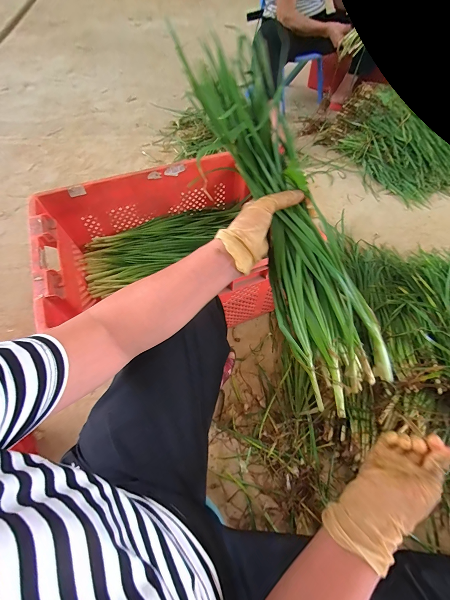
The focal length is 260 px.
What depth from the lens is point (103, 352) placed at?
0.294 metres

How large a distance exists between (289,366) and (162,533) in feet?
1.764

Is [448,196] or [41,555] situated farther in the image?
[448,196]

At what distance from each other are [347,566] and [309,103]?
1.990 meters

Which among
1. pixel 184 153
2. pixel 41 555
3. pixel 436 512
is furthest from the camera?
pixel 184 153

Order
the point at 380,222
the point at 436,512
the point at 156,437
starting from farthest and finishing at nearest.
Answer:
the point at 380,222, the point at 436,512, the point at 156,437

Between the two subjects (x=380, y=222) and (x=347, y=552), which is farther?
(x=380, y=222)

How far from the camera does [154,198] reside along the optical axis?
0.784 metres

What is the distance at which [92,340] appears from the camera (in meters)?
0.293

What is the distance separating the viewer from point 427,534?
1.855 feet

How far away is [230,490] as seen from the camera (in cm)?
60.2

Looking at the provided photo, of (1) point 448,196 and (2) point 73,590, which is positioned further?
(1) point 448,196

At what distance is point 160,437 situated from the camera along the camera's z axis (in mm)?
355

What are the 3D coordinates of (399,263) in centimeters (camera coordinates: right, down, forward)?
(59.9, -12.7, 90.3)

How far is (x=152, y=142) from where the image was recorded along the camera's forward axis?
1350 mm

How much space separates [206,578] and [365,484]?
201 millimetres

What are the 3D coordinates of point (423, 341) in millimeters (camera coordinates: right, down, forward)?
(459, 95, 609)

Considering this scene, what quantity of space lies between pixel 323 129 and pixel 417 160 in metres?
0.512

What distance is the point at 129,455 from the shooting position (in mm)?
347

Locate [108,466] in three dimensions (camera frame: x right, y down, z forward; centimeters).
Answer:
(-15.1, 21.7, 34.3)

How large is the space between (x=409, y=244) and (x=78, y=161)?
1515 mm

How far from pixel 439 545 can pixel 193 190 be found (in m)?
1.051

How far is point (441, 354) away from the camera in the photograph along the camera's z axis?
1.912 feet
